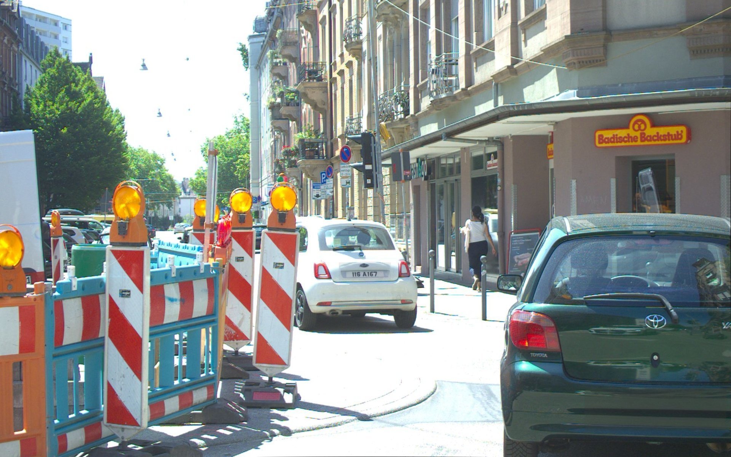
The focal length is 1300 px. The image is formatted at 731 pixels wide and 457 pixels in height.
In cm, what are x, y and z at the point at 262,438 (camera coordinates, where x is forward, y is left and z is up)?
(861, 67, -140)

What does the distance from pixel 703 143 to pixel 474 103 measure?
11475 millimetres

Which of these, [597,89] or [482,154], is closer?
[597,89]

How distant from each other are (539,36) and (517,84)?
243 cm

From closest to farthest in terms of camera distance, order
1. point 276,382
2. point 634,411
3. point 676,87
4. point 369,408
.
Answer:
point 634,411 → point 369,408 → point 276,382 → point 676,87

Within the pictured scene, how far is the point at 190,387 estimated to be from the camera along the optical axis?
8.04m

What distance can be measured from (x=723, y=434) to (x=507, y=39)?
22.6 metres

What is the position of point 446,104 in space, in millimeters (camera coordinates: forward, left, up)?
(35913, -2288, 3249)

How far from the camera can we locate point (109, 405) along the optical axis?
7609 mm

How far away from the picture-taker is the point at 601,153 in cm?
2088

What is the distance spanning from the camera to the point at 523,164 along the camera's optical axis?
26218 millimetres

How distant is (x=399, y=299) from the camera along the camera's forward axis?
666 inches

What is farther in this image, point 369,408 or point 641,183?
point 641,183

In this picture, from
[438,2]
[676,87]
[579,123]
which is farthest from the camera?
[438,2]

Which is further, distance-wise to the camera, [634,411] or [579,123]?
[579,123]

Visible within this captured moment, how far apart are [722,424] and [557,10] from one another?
18.4 meters

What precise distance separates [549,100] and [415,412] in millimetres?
15647

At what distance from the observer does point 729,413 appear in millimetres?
6512

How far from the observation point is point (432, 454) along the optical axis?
8.21m

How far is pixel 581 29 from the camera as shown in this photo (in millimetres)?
21820

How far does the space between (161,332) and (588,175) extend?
1466cm

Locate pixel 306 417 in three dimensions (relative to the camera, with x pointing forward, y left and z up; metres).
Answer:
(9.46, 0.41, -1.39)

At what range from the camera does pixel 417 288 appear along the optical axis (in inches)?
669
